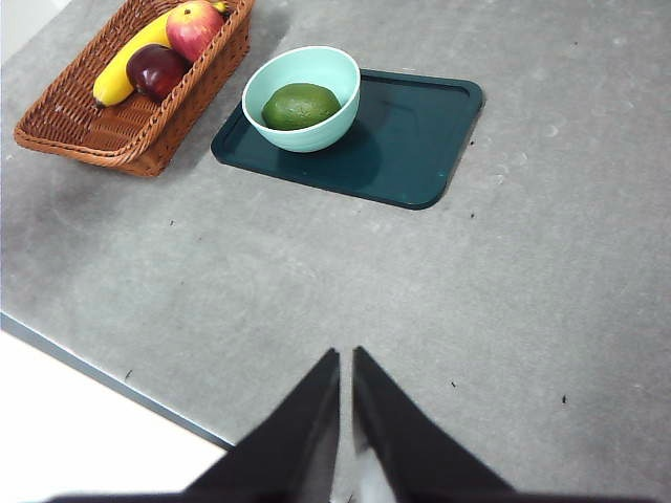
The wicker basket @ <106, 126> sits 0.584 m from the camera.
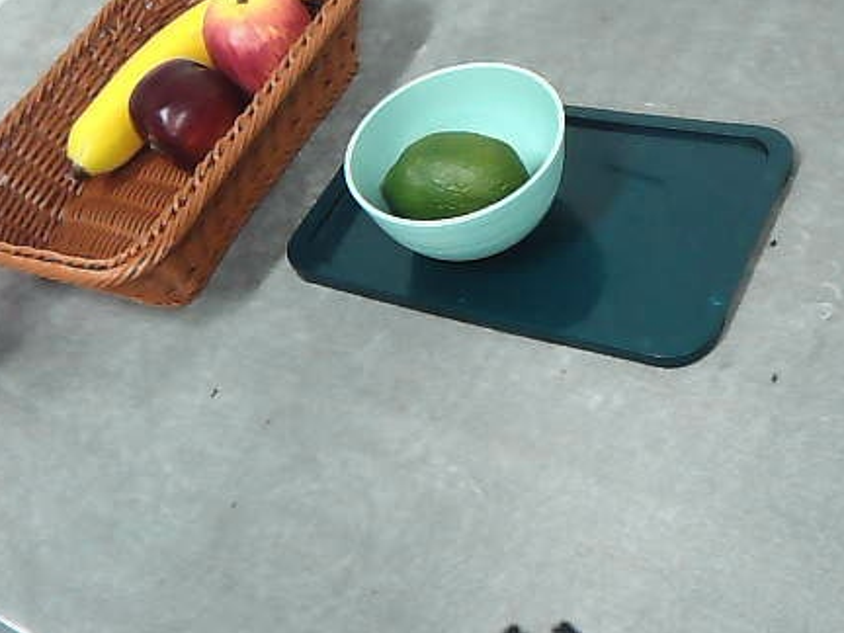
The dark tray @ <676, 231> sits 0.473 m from the camera.
